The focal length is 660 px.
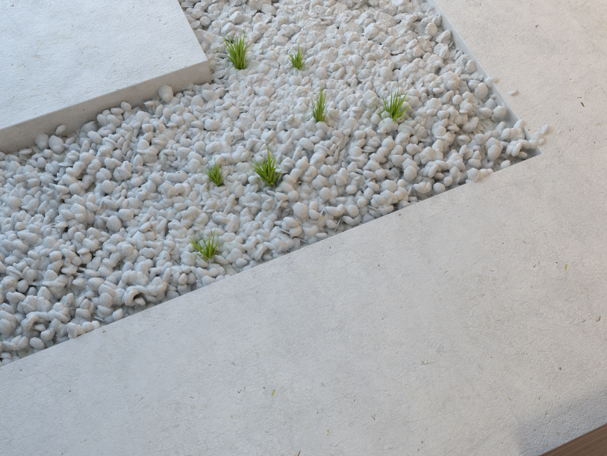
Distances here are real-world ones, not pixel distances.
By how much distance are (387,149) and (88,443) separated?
1.21 meters

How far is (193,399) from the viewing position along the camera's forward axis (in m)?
1.69

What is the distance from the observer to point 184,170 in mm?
2067

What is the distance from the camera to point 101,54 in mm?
2156

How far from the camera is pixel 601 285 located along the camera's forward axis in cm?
189

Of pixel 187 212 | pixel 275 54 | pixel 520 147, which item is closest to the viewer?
pixel 187 212

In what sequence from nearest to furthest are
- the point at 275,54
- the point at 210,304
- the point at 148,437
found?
the point at 148,437 < the point at 210,304 < the point at 275,54

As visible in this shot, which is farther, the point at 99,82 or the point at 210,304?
the point at 99,82

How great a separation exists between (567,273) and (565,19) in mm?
970

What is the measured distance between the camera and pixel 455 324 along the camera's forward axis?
1.81 metres

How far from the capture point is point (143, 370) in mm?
1721

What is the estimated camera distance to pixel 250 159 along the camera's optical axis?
2.08m

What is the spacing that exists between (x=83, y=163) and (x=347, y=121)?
82cm

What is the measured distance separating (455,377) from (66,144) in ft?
4.51

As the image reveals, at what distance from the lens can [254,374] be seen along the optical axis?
173cm

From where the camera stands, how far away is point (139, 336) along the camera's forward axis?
177cm

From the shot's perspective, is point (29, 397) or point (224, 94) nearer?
point (29, 397)

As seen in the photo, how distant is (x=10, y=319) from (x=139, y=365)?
385mm

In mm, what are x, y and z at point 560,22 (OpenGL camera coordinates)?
(876, 694, -2360)

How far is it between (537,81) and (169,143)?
121cm

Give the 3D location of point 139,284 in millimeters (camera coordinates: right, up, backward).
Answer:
(-469, -160, -1863)

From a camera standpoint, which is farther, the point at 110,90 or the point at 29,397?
the point at 110,90

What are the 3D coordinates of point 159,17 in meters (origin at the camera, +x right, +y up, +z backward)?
(-0.48, 0.69, -2.24)
